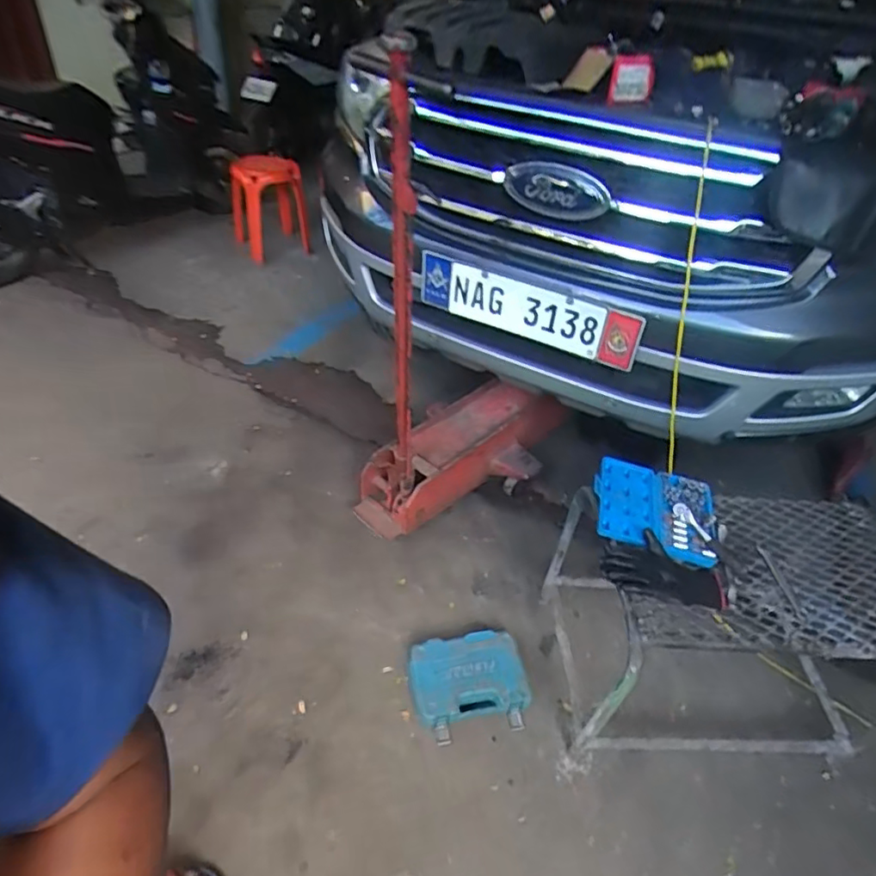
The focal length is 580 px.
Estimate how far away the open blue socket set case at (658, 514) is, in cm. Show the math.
Opposite edges: (594, 495), (719, 528)
Real size: about 27.3 cm
Size in the image = sqrt((719 - 594)^2 + (528 - 495)^2) = 129 px
Depth = focal length * real size / size in the image = 580 * 27.3 / 129 = 122.7 cm
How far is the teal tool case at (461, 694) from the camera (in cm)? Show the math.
Opposite edges: (411, 696), (526, 673)
Real size: about 27.8 cm
Size in the image = sqrt((526 - 411)^2 + (696 - 673)^2) = 117 px
Depth = focal length * real size / size in the image = 580 * 27.8 / 117 = 137.8 cm
